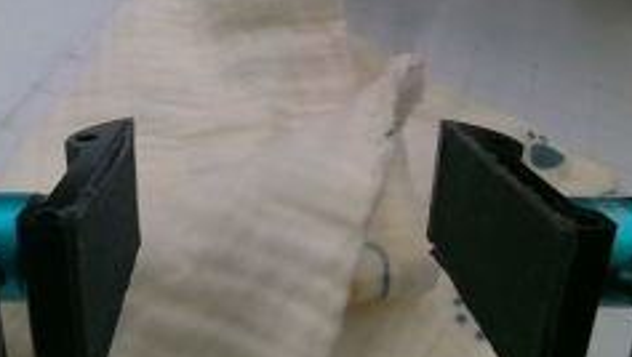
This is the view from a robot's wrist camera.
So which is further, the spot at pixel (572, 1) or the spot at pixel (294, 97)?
The spot at pixel (572, 1)
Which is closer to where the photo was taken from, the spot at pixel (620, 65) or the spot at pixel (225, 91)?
The spot at pixel (225, 91)
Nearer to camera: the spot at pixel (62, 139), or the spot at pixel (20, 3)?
The spot at pixel (62, 139)
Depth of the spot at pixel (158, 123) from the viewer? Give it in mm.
Roughly 190 millimetres
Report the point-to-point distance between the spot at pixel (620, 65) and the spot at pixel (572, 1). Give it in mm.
Roughly 42 millimetres
